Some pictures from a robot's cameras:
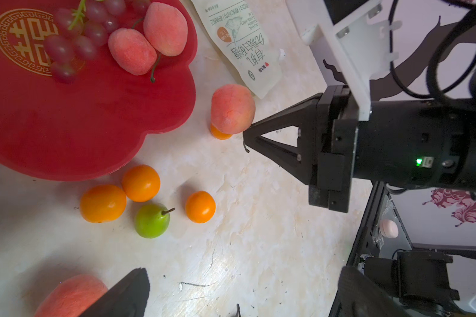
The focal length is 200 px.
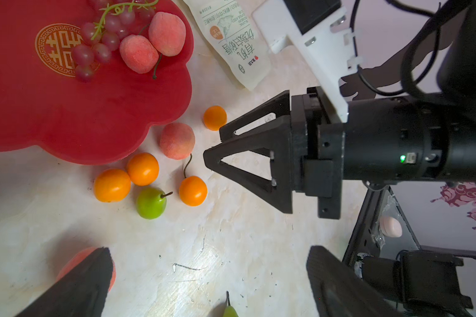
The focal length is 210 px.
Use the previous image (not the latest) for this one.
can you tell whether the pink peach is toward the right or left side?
Left.
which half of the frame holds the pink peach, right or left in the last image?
Left.
